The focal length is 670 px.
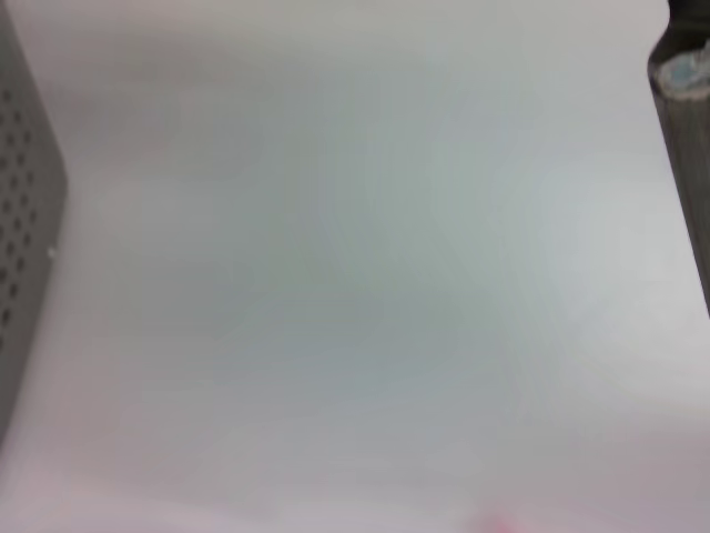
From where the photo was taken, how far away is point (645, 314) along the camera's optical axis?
0.285 metres

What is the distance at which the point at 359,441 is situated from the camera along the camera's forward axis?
0.251m

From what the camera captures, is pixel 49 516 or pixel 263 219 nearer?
pixel 49 516

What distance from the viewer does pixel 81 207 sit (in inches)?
11.46

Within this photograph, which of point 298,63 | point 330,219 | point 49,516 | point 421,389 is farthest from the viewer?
point 298,63

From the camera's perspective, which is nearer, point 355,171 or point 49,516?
point 49,516

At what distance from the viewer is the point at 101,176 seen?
30.0 cm

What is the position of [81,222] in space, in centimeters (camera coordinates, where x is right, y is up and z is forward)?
(-11.2, 2.0, 28.7)

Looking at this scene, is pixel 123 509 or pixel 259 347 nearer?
pixel 123 509

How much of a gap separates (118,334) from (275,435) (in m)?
0.074

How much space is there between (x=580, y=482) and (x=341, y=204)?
0.148 meters

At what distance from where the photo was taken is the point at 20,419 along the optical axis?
0.246 m

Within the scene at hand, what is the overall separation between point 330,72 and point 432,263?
117mm

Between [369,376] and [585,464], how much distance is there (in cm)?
8.6

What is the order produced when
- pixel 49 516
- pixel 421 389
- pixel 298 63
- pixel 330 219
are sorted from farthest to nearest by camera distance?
pixel 298 63 > pixel 330 219 > pixel 421 389 > pixel 49 516

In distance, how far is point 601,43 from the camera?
0.362 m

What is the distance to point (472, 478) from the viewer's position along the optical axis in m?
0.248

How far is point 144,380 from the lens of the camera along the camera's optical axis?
10.10 inches

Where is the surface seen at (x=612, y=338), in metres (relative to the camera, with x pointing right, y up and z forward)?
(0.108, -0.028, 0.279)

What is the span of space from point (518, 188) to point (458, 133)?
1.57 inches

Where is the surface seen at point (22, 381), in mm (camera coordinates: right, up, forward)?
(-118, -40, 247)

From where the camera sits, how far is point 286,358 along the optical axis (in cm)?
26.4

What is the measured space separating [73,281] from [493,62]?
0.229 m
